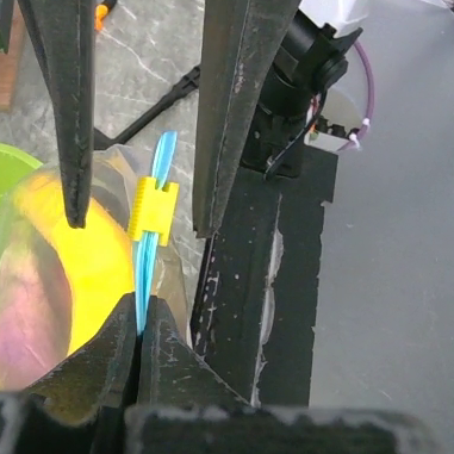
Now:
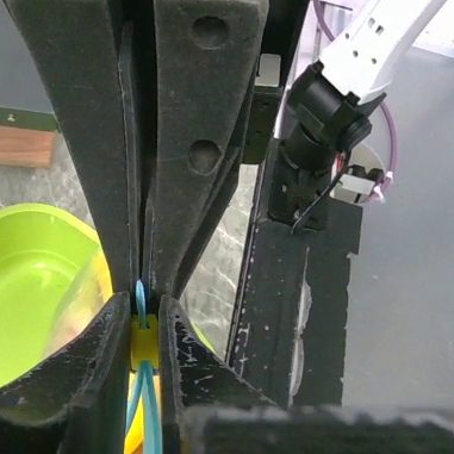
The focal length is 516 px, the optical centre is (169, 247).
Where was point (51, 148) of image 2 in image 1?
[12, 90]
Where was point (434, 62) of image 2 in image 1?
[415, 9]
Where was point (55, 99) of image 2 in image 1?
moved
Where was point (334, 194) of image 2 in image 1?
[308, 141]
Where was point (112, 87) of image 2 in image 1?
moved
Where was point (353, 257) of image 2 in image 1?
[327, 206]
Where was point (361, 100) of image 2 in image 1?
[337, 33]
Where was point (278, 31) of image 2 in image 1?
moved
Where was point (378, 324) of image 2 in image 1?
[351, 273]
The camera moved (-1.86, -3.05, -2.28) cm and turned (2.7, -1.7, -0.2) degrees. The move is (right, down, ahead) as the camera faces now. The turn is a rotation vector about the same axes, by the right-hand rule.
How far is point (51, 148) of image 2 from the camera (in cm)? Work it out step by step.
Same point in image 1: (12, 90)
Lens distortion: small
With the camera's turn undone = (12, 90) rotated by (-2.7, 1.7, 0.2) degrees = (31, 117)
Disparity in y = 117 - 148 = -31 px
Pixels from centre = 117 - 247 = -130 px
Depth = (focal length * move down - pixels from centre * move ahead) / disparity = (516 * (-3.05) - (-130) * (-2.28)) / (-31) = (-1573.8 - 296.4) / (-31) = -1870.2 / (-31) = 60.3 cm
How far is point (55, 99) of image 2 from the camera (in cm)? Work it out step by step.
Same point in image 1: it moved, so can't triangulate
Depth by eye ≈ 12.0 cm
